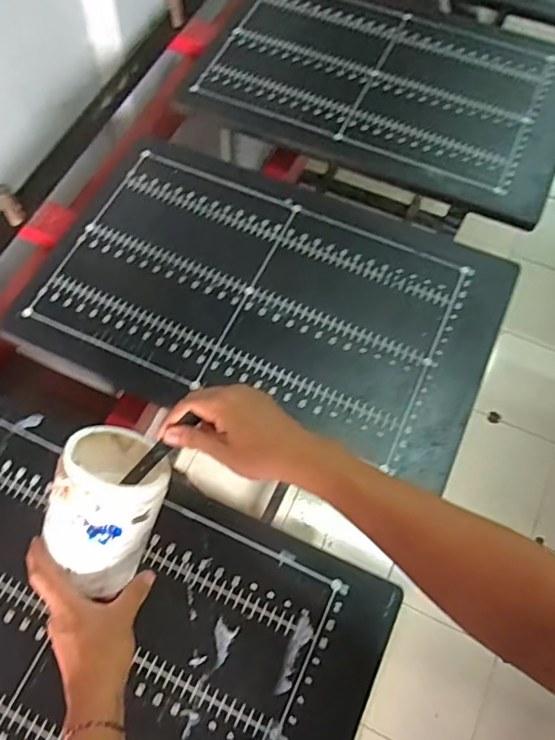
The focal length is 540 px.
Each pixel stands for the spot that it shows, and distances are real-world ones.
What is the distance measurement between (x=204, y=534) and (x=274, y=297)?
339mm

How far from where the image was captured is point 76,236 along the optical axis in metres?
0.805

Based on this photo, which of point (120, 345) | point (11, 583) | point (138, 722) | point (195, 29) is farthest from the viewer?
point (195, 29)

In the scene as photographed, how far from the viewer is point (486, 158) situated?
931 mm

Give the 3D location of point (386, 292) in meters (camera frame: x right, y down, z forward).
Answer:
(0.146, -0.102, 0.784)

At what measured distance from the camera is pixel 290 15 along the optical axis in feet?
3.559

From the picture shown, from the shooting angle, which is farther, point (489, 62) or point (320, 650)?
point (489, 62)

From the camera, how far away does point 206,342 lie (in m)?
0.714

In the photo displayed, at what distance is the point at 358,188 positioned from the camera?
0.908m

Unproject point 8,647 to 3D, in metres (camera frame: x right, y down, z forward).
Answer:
(-0.282, 0.291, 0.515)

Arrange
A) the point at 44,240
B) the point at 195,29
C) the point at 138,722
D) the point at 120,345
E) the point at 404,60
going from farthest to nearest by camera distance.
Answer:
the point at 195,29 > the point at 404,60 > the point at 44,240 > the point at 120,345 > the point at 138,722

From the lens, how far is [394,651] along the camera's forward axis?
1.421 m

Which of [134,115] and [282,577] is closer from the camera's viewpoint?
[282,577]

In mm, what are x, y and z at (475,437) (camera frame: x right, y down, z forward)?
(588, 210, 1678)

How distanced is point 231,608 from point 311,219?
55.7 cm

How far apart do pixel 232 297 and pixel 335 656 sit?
1.529 ft

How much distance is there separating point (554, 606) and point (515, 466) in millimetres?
1397

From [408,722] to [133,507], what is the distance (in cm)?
131.6

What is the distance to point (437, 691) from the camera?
137.7 cm

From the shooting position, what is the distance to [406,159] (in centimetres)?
93.0

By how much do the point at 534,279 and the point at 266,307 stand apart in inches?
63.12

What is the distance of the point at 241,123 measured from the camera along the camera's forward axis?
3.121 feet

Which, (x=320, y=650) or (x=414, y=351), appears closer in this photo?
(x=320, y=650)
